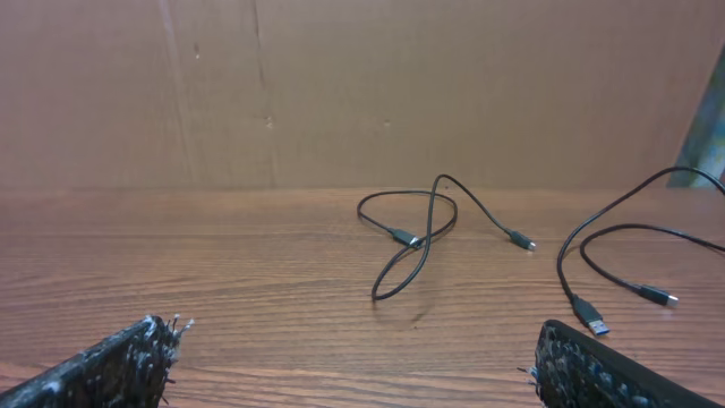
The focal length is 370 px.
Prompt: Which one is more distant from the lens: the surface at (375,262) or the surface at (368,391)?
Response: surface at (375,262)

Prompt: Which one is more distant from the lens: the surface at (349,152) or the surface at (444,308)?
Response: surface at (349,152)

Prompt: How far would I have to move to get from the surface at (121,164) to the surface at (343,203) in a straight line (cm)? Digits only.
Response: 40.5

Prompt: What's the z-distance of the surface at (121,164) from the camera (cm)? Digits only.
Response: 64.4

